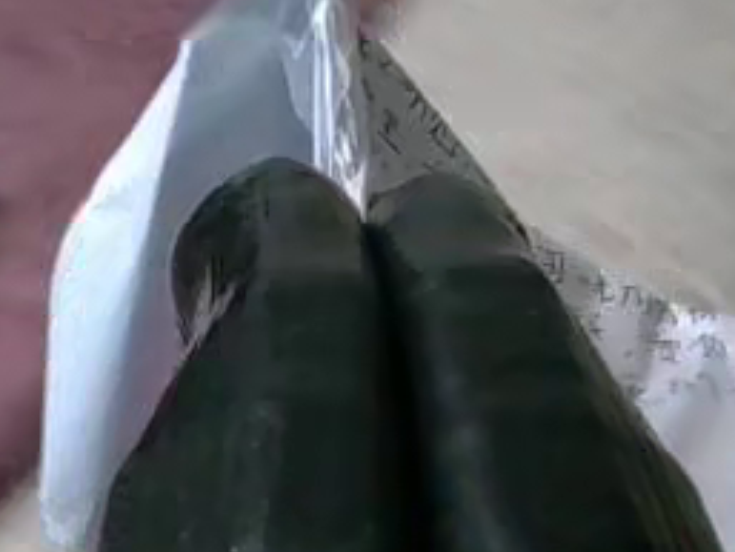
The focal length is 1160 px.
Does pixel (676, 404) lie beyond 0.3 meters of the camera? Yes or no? No.
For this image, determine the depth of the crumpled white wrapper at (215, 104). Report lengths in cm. It's about 12.0 centimeters away.
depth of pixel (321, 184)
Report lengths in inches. 3.8 inches, roughly.
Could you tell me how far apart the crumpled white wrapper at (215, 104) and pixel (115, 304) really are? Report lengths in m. Roughly 0.023 meters.
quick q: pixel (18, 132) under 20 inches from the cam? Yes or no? No.
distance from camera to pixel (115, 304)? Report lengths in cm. Approximately 11.6 centimeters.
